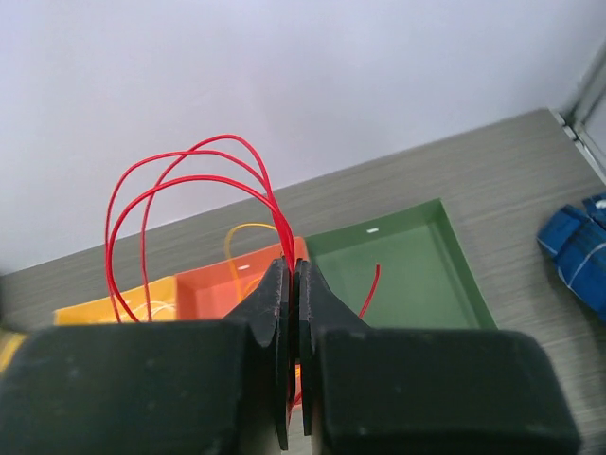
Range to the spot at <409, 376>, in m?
0.031 m
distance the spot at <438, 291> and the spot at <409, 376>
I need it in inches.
19.0 in
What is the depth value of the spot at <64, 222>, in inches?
22.2 in
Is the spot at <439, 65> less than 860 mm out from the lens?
Yes
